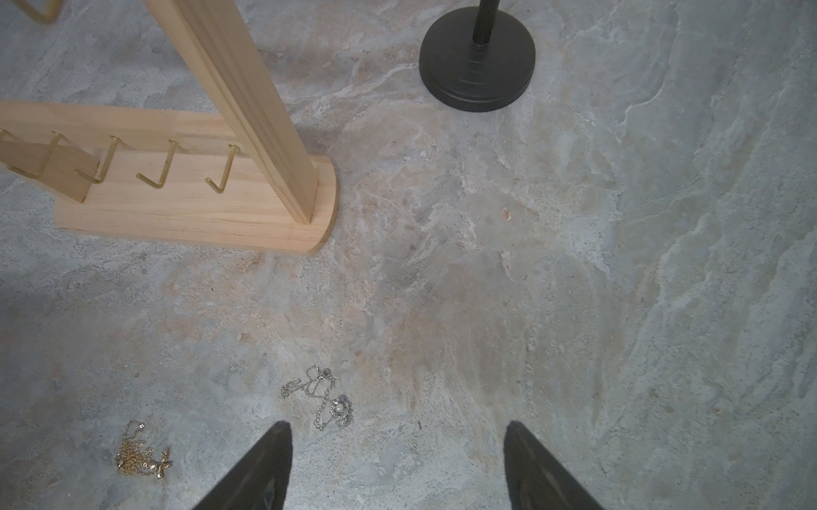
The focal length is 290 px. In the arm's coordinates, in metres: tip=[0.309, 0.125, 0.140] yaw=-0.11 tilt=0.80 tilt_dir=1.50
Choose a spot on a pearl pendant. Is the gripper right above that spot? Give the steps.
Pearl pendant: pixel (340, 408)
Spot straight below the gripper: (404, 402)
Offset right in the image ≈ -0.049 m
Offset up in the image ≈ -0.004 m
Image right, in the arm's axes = (cos(yaw), sin(yaw)) = (cos(-0.11), sin(-0.11)) = (0.994, -0.110)
Image up, in the arm's axes = (-sin(yaw), cos(yaw)) = (0.110, 0.994)
Move = offset right × image right + offset up × image up = -0.049 × (0.994, -0.110) + (-0.004) × (0.110, 0.994) = (-0.049, 0.001) m
Target = tip + move = (0.309, 0.125) + (-0.049, 0.001) = (0.260, 0.126) m
Length of the move = √((-0.049)² + 0.001²) = 0.049 m
Lined up (within 0.02 m)? 0.049 ≥ 0.02, so no
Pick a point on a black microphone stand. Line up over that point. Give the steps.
Black microphone stand: pixel (477, 66)
Spot straight below the gripper: (404, 402)
Offset right in the image ≈ 0.073 m
Offset up in the image ≈ 0.292 m
Image right, in the arm's axes = (cos(yaw), sin(yaw)) = (cos(-0.11), sin(-0.11)) = (0.994, -0.110)
Image up, in the arm's axes = (-sin(yaw), cos(yaw)) = (0.110, 0.994)
Move = offset right × image right + offset up × image up = 0.073 × (0.994, -0.110) + 0.292 × (0.110, 0.994) = (0.105, 0.282) m
Target = tip + move = (0.309, 0.125) + (0.105, 0.282) = (0.414, 0.407) m
Length of the move = √(0.105² + 0.282²) = 0.301 m
Already lined up (within 0.02 m)? 0.301 ≥ 0.02, so no
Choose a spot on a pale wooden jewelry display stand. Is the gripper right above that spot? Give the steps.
Pale wooden jewelry display stand: pixel (194, 208)
Spot straight below the gripper: (404, 402)
Offset right in the image ≈ -0.187 m
Offset up in the image ≈ 0.148 m
Image right, in the arm's axes = (cos(yaw), sin(yaw)) = (cos(-0.11), sin(-0.11)) = (0.994, -0.110)
Image up, in the arm's axes = (-sin(yaw), cos(yaw)) = (0.110, 0.994)
Move = offset right × image right + offset up × image up = -0.187 × (0.994, -0.110) + 0.148 × (0.110, 0.994) = (-0.170, 0.168) m
Target = tip + move = (0.309, 0.125) + (-0.170, 0.168) = (0.139, 0.293) m
Length of the move = √((-0.170)² + 0.168²) = 0.239 m
Lined up (within 0.02 m)? 0.239 ≥ 0.02, so no
